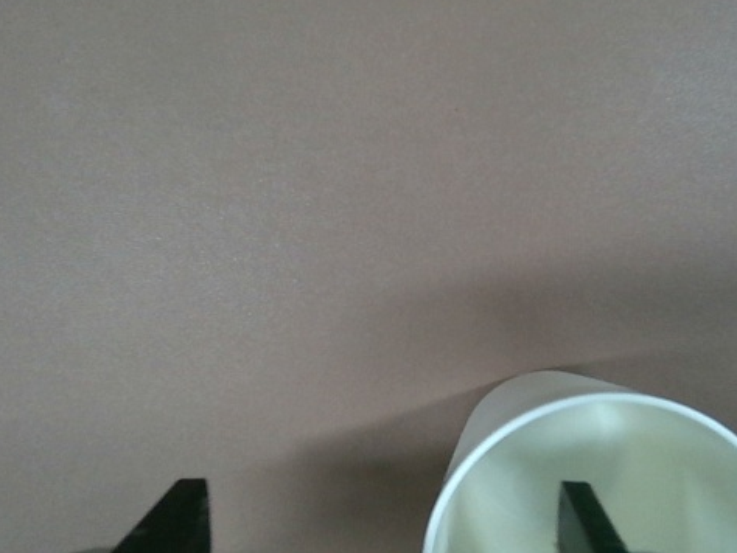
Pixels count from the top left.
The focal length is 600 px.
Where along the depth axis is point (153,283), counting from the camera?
Looks like 21.0 cm.
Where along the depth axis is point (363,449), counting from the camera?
Looks like 20.3 cm.
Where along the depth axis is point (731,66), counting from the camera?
Looks like 19.0 cm.
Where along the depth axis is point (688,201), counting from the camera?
Looks like 19.2 cm.
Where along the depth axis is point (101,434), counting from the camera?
Looks like 21.2 cm.
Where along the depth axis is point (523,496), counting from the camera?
Looks like 19.6 cm.
